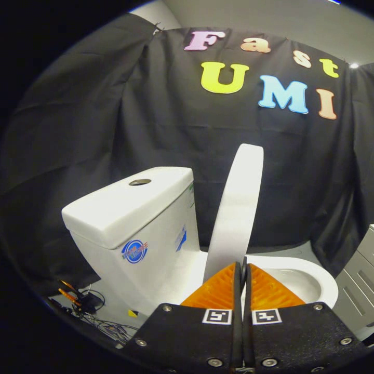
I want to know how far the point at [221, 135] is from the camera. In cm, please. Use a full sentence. Looking through the camera, the point at [221, 135] is about 94.3 cm away.
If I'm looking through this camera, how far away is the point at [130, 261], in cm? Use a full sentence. Along the camera's viewing axis, the point at [130, 261] is 20.5 cm out.
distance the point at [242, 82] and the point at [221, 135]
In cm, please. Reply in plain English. Straight-line distance, the point at [242, 82] to the point at [221, 135]: 45.9 cm.
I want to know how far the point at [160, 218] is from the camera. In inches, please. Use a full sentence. The point at [160, 218] is at a depth of 11.1 in.
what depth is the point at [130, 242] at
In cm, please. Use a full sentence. Measured from the camera, the point at [130, 242] is 20.8 cm away.
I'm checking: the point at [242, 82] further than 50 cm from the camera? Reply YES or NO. YES
